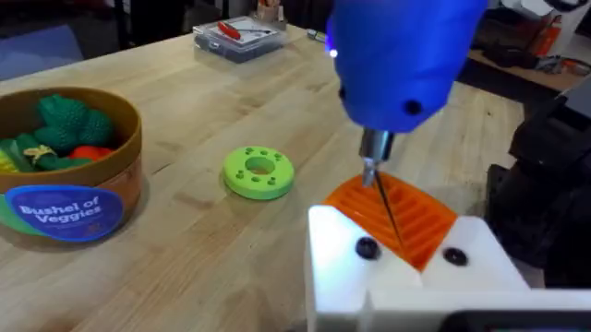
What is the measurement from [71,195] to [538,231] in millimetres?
483

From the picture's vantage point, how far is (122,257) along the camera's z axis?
308 millimetres

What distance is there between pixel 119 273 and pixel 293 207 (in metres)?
0.19

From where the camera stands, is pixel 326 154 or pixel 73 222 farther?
pixel 326 154

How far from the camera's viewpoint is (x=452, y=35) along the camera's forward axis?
0.314 feet

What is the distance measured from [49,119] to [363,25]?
1.067 feet

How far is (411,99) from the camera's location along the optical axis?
10.5cm

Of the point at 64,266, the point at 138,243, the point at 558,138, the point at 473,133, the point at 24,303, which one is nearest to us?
the point at 24,303

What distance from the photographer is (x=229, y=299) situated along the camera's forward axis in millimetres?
295

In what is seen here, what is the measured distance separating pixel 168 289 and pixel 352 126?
40.4 cm

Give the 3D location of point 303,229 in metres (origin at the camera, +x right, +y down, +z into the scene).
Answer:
(0.012, 0.067, 0.375)

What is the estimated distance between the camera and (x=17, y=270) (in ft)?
0.92

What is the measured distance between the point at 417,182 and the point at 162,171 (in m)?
0.35

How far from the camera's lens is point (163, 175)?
405mm

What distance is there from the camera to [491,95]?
33.02 inches

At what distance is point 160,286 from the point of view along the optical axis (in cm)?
29.3

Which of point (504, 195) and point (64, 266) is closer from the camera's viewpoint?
point (64, 266)

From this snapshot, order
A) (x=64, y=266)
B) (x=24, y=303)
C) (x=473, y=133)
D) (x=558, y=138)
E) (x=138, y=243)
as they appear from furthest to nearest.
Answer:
(x=473, y=133) → (x=558, y=138) → (x=138, y=243) → (x=64, y=266) → (x=24, y=303)

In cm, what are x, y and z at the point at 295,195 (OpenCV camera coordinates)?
(0.3, 3.2, 41.8)

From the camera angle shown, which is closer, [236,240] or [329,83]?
[236,240]

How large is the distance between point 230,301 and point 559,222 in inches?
14.67

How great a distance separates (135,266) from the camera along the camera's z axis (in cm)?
30.4

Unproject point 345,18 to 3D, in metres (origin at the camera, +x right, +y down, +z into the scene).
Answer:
(0.016, -0.045, 0.101)
